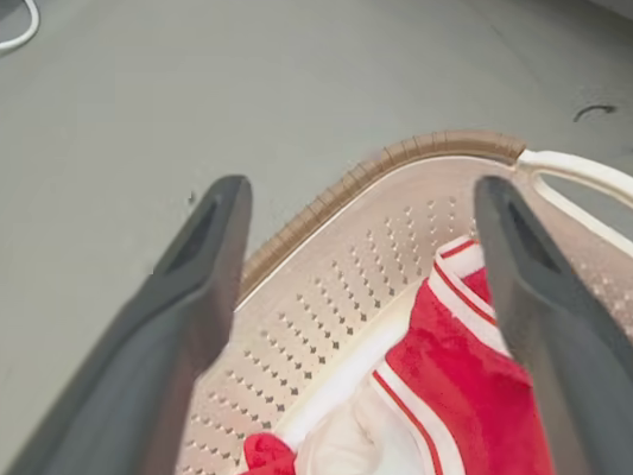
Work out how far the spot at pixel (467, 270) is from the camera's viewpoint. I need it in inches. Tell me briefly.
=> 13.0 inches, roughly.
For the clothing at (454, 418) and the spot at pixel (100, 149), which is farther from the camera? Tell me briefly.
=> My answer is the spot at pixel (100, 149).
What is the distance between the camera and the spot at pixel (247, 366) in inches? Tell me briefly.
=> Roughly 12.5 inches.
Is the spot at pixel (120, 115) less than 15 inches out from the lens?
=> no
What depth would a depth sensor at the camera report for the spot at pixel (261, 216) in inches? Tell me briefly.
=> The spot at pixel (261, 216) sits about 17.5 inches away.
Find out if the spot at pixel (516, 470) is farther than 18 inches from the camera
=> no
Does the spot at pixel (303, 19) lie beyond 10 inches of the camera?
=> yes
